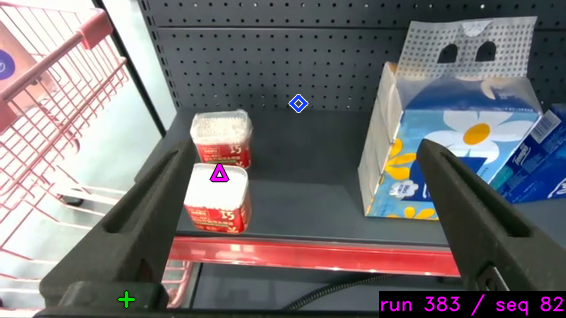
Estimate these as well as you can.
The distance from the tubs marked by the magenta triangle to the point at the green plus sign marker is thirteen inches.
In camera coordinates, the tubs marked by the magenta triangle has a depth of fifteen inches.
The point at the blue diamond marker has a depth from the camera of twenty-three inches.
